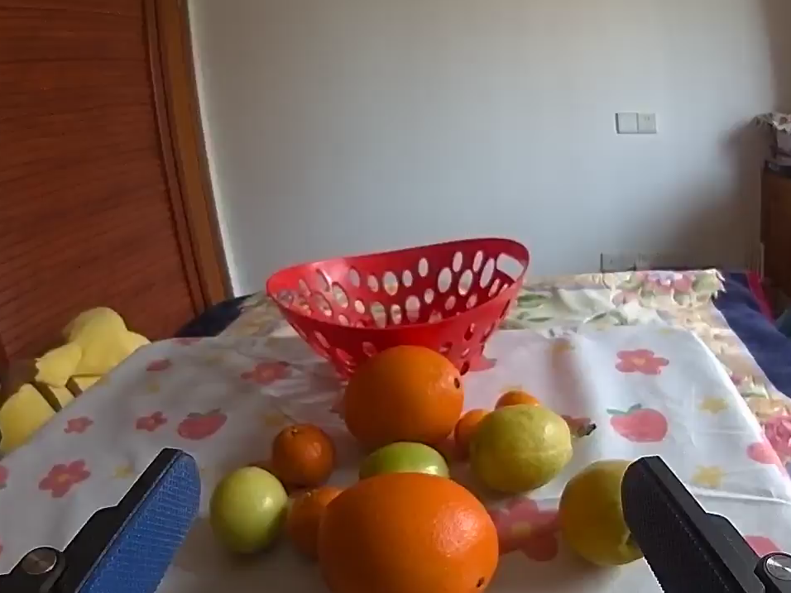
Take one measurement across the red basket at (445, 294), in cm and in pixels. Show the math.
Real size ≈ 17.8 cm
Opposite edges: (296, 331), (513, 299)
Apparent size = √((513 - 296)² + (331 - 299)²) = 219 px
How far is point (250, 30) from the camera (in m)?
2.028
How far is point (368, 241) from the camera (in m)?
2.316
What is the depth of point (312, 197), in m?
2.287
